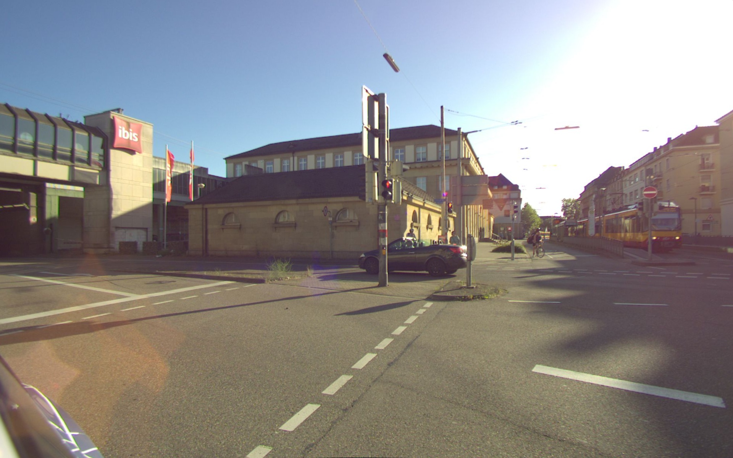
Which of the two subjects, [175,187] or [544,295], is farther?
[175,187]

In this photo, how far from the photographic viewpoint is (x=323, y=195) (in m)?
22.8

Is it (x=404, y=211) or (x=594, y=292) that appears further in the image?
(x=404, y=211)

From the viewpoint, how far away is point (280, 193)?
24708 millimetres

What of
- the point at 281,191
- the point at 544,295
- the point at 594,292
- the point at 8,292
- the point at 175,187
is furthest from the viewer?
the point at 175,187

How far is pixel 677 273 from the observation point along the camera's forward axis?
12.5m

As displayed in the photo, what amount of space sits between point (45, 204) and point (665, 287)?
42.6 meters

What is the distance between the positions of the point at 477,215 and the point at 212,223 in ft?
143

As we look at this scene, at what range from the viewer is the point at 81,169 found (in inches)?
1147

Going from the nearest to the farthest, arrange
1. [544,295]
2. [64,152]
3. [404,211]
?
1. [544,295]
2. [404,211]
3. [64,152]

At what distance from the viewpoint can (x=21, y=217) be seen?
108 ft

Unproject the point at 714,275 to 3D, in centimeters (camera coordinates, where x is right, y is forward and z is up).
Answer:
(1076, 1159, -143)

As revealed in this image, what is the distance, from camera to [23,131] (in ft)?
90.9

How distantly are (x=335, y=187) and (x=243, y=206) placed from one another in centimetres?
635

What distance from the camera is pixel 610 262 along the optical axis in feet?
62.1

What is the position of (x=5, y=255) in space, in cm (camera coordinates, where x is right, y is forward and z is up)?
(-3115, 3341, -238)

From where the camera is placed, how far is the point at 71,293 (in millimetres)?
10087

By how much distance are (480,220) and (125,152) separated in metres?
52.6

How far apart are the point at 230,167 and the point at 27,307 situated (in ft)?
176

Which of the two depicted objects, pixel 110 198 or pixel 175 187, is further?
pixel 175 187

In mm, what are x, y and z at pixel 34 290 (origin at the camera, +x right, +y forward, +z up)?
(-9339, 10888, -1744)

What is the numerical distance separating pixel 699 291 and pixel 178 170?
48.8 meters

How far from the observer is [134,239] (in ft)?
108
